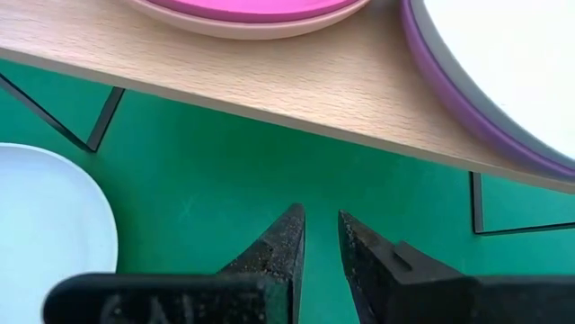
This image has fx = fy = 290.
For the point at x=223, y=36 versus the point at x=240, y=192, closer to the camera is the point at x=223, y=36.
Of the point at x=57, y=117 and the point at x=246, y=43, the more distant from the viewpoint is the point at x=57, y=117.
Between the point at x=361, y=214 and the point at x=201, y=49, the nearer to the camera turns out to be the point at x=201, y=49.
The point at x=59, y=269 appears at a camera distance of 22.9 cm.
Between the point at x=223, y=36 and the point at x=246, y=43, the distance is 2.4 cm.
